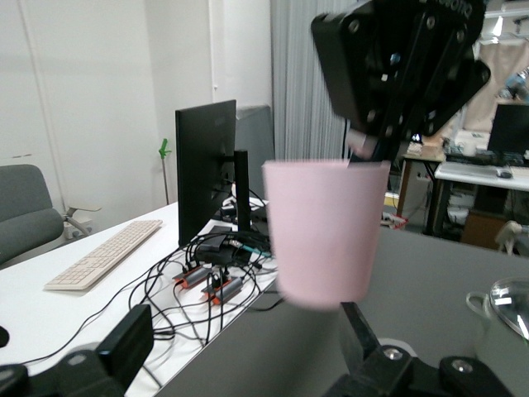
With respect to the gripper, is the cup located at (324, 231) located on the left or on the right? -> right
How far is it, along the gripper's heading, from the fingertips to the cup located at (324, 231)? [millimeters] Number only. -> 51
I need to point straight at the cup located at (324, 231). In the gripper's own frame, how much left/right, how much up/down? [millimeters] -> 48 to the right, 38 up
